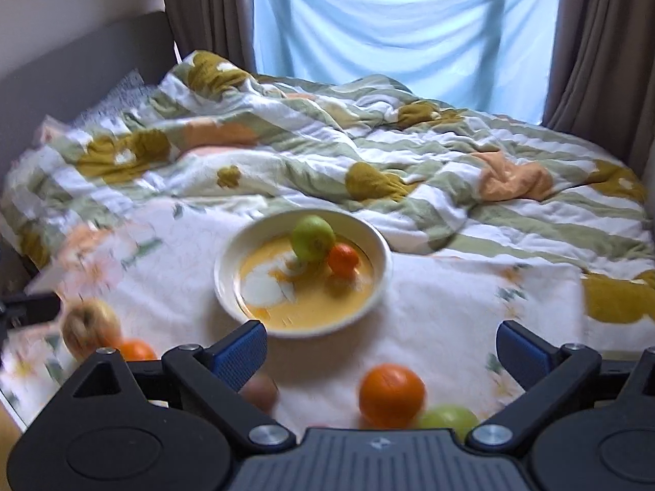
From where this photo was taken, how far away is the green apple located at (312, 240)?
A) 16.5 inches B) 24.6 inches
A
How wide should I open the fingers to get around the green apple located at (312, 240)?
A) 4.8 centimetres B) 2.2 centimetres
A
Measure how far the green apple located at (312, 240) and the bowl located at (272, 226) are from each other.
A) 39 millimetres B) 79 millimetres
B
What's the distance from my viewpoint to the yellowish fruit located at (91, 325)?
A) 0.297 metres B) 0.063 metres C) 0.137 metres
A
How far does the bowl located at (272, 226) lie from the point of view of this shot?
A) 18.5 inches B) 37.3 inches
A
